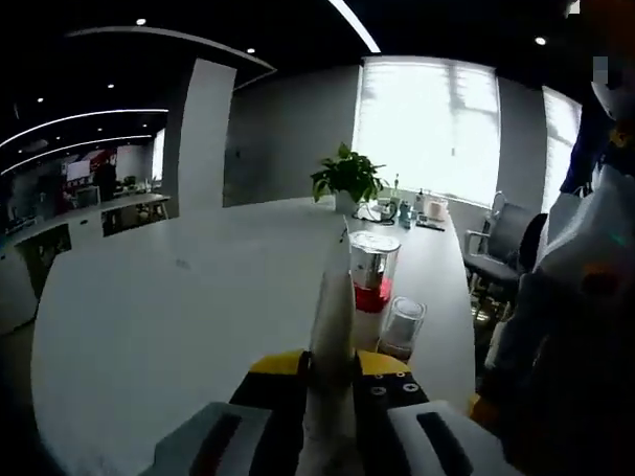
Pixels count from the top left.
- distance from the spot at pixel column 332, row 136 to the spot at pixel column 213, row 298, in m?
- Close to 2.518 m.
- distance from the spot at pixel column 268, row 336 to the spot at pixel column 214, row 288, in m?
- Close to 0.168 m.
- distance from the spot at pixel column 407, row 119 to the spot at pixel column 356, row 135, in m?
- Close to 0.639 m.
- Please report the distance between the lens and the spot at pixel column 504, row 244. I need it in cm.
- Somewhere near 135.5 cm.
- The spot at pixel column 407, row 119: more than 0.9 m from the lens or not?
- Yes
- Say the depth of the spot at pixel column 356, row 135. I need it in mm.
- I'd say 2391 mm.
